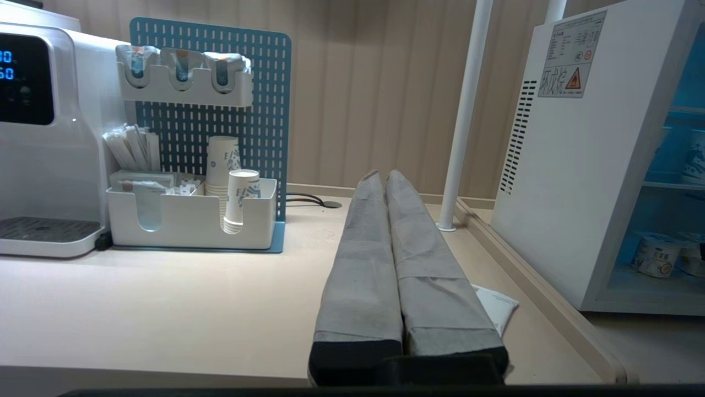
| farthest of pixel (39, 48) and pixel (375, 111) | pixel (375, 111) |
| pixel (683, 111)-pixel (687, 346) closer to camera | pixel (687, 346) |
| camera range to pixel (247, 182) | 635 millimeters |
| pixel (480, 197) z-depth | 1077 millimeters |
| Distance (pixel (683, 111), pixel (375, 111)) | 639 millimeters |
| distance from pixel (247, 182) to pixel (687, 346) | 718 millimeters |
| true distance pixel (136, 259) to pixel (480, 197) | 888 millimeters |
| pixel (136, 259) distance from viewpoint | 598 millimeters |
